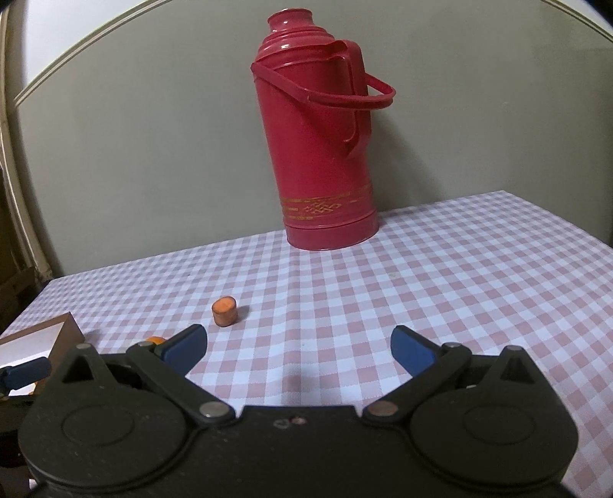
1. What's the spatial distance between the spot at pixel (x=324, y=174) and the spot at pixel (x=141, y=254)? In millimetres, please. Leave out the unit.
461
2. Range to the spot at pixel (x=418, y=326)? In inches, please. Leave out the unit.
9.2
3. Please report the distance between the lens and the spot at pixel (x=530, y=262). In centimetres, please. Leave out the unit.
26.4
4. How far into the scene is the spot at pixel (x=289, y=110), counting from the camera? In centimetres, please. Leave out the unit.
33.3
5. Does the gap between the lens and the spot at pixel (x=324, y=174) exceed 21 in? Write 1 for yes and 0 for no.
0
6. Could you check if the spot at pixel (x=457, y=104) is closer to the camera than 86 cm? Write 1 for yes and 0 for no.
1
